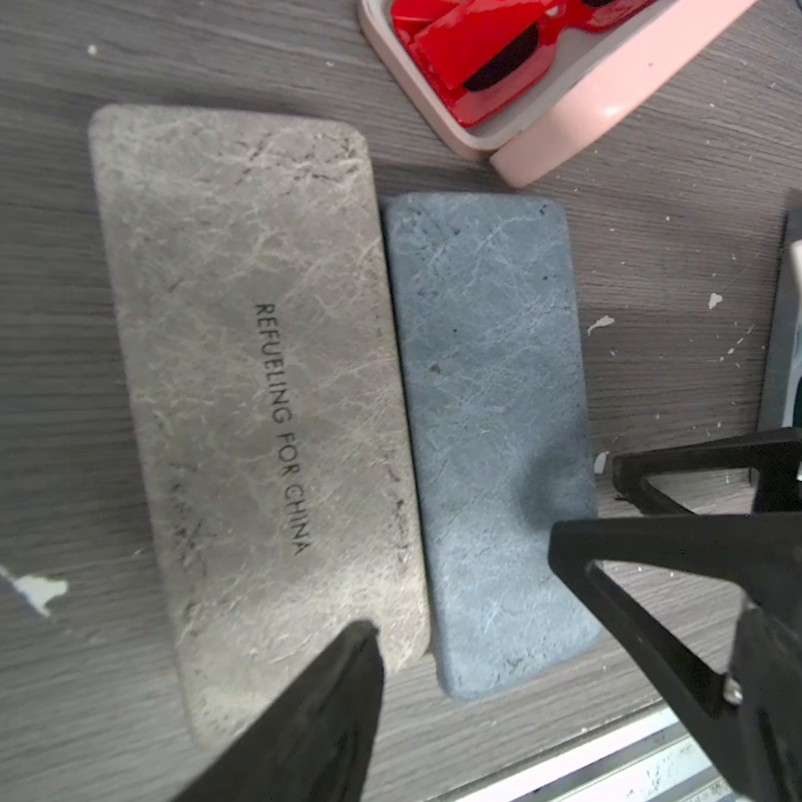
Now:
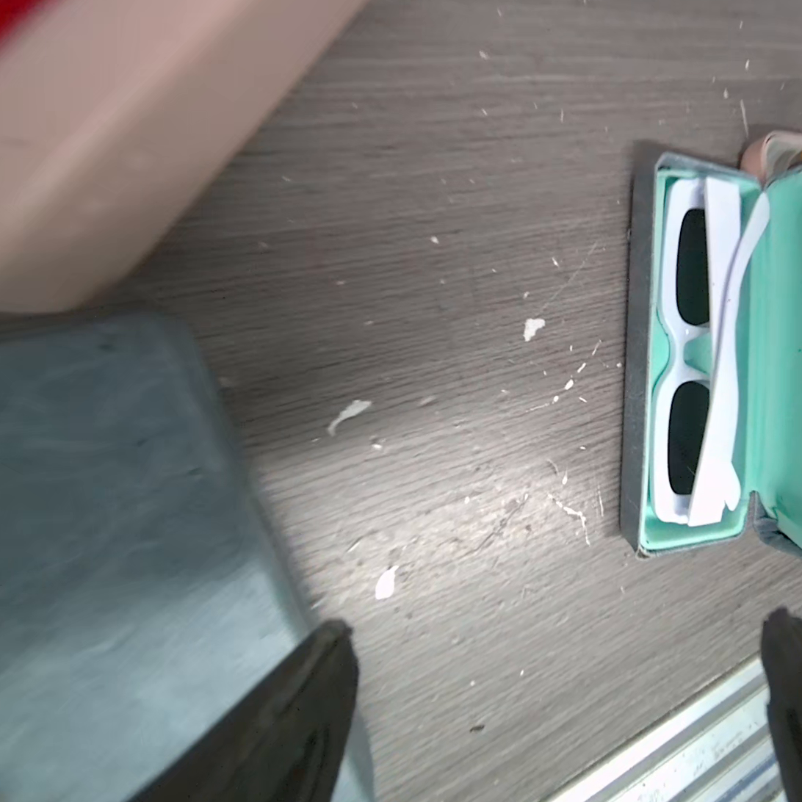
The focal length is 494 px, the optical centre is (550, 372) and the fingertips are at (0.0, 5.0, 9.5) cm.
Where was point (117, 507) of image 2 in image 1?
[525, 315]
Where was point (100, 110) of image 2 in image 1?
[675, 59]
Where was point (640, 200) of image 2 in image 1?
[795, 227]
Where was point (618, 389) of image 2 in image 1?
[761, 365]
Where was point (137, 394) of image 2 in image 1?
[549, 247]
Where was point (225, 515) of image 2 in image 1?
[574, 344]
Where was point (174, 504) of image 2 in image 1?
[552, 325]
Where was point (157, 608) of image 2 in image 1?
[530, 394]
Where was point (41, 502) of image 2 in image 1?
[493, 297]
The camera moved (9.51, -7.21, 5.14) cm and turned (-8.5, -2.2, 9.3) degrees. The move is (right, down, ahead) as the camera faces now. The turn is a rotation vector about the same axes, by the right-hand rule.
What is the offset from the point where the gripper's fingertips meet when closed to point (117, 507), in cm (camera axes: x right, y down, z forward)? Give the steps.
Same point in image 1: (525, 315)
Lens distortion: small
Corrected for the turn = (525, 315) rotated by (8.5, 2.2, -9.3) degrees = (528, 243)
Disparity in x = 528 - 117 = 411 px
Pixels from centre = 528 - 550 = -22 px
Depth = (focal length * move right - pixels from centre * move ahead) / disparity = (494 * 9.51 - (-22) * 5.14) / 411 = (4697.94 - (-113.08)) / 411 = 4811.02 / 411 = 11.7 cm
Right of the camera: about -10.3 cm
Down from the camera: about 3.0 cm
From the fingertips = (right, down, depth) - fingertips = (-10.3, 3.0, 11.7) - (0.0, 5.0, 9.5) = (-10.3, -2.0, 2.2) cm
Would closing now pinch that exact spot? no
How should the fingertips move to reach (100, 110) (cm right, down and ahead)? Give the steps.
Same point in image 1: (675, 59)
Lens distortion: small
Corrected for the turn = (675, 59) rotated by (8.5, 2.2, -9.3) degrees = (646, -80)
Disparity in x = 646 - 100 = 546 px
Pixels from centre = 646 - 550 = 96 px
Depth = (focal length * move right - pixels from centre * move ahead) / disparity = (494 * 9.51 - 96 * 5.14) / 546 = (4697.94 - 493.44) / 546 = 4204.5 / 546 = 7.7 cm
Right of the camera: about -7.1 cm
Down from the camera: about -3.8 cm
From the fingertips = (right, down, depth) - fingertips = (-7.1, -3.8, 7.7) - (0.0, 5.0, 9.5) = (-7.1, -8.8, -1.8) cm
Would closing now pinch that exact spot? no
